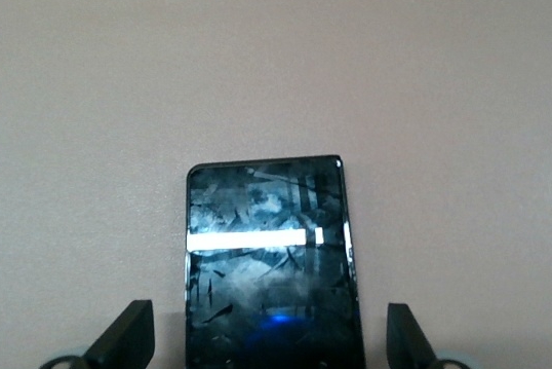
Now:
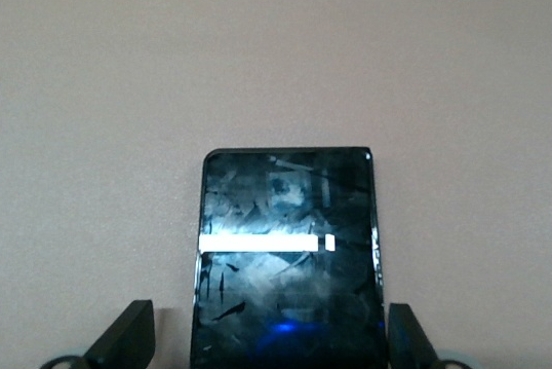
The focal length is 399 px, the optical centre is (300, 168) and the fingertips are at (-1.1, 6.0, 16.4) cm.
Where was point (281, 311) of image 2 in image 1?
[265, 310]
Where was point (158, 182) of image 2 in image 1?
[140, 197]
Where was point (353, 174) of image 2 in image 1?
[326, 181]
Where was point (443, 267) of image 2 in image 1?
[407, 263]
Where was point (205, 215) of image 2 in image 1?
[191, 226]
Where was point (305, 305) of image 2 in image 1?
[287, 304]
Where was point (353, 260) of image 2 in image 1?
[328, 260]
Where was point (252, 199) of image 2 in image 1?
[234, 210]
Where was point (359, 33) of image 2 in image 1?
[324, 46]
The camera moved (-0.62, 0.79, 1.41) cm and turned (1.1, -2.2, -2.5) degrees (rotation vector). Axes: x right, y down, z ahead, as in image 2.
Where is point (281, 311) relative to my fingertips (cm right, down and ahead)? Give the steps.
In image 1: (265, 310)
Lens distortion: small
Without the rotation = (265, 310) rotated by (-1.1, 2.2, 2.5) degrees = (274, 317)
Disparity in x = 274 - 281 = -7 px, too small to triangulate
Depth by eye: about 15.1 cm
Right of the camera = (x - centre x) * depth / focal length = (281 - 300) * 15.1 / 399 = -0.7 cm
Down from the camera = (y - centre y) * depth / focal length = (311 - 168) * 15.1 / 399 = 5.4 cm
Offset = (right, down, depth) - fingertips = (-0.7, 5.4, 15.1) - (-1.1, 6.0, 16.4) = (0.4, -0.6, -1.3) cm
If I closed now, would that point be between the fingertips? yes
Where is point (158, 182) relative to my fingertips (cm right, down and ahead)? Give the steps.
In image 1: (140, 197)
Lens distortion: small
Without the rotation = (140, 197) rotated by (-1.1, 2.2, 2.5) degrees = (156, 198)
Disparity in y = 198 - 182 = 16 px
Pixels from centre = 198 - 168 = 30 px
Depth = (focal length * move down - pixels from centre * move ahead) / disparity = (399 * 0.79 - 30 * 1.41) / 16 = (315.21 - 42.3) / 16 = 272.91 / 16 = 17.1 cm
Right of the camera = (x - centre x) * depth / focal length = (158 - 300) * 17.1 / 399 = -6.1 cm
Down from the camera = (y - centre y) * depth / focal length = (182 - 168) * 17.1 / 399 = 0.6 cm
Offset = (right, down, depth) - fingertips = (-6.1, 0.6, 17.1) - (-1.1, 6.0, 16.4) = (-5.0, -5.4, 0.7) cm
If I closed now, would that point be between the fingertips? no
